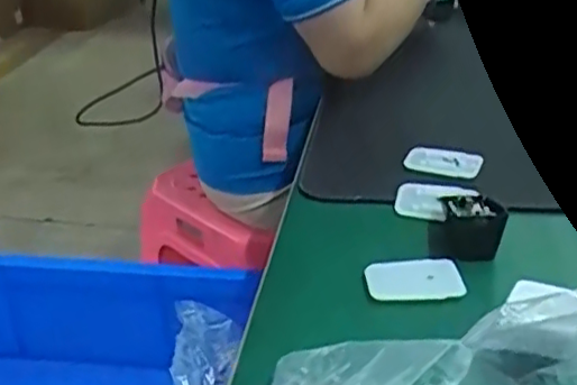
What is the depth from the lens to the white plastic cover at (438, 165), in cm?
68.2
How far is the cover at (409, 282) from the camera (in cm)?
52.5
